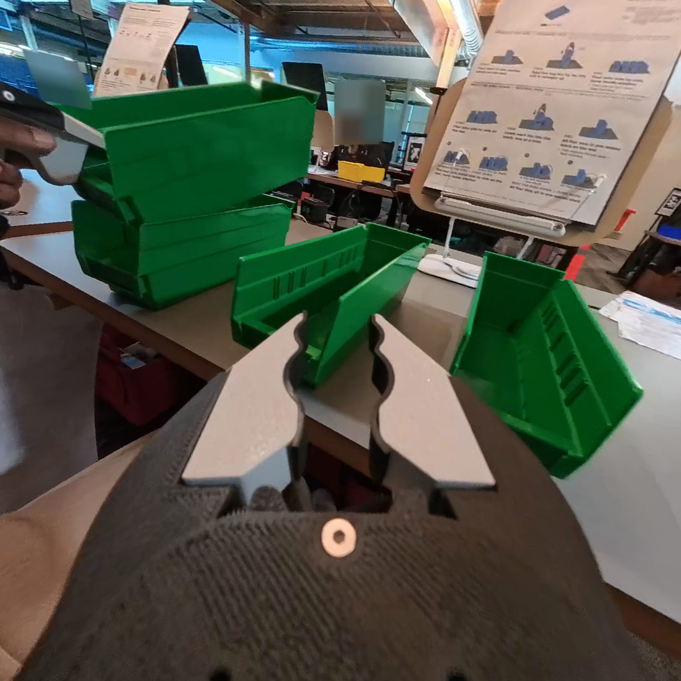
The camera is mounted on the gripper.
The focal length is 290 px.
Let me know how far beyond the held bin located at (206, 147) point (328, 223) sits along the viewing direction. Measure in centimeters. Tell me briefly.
54.4 centimeters farther.
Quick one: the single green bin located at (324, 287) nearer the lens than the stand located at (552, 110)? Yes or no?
Yes
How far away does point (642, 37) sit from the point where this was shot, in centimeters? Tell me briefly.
Maybe 43.8 centimeters.
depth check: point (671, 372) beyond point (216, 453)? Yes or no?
Yes
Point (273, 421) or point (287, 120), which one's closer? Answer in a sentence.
Point (273, 421) is nearer.
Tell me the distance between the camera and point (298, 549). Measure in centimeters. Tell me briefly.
4.8 centimeters or so.
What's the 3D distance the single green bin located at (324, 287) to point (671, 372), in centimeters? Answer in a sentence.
My estimate is 51.1 centimeters.
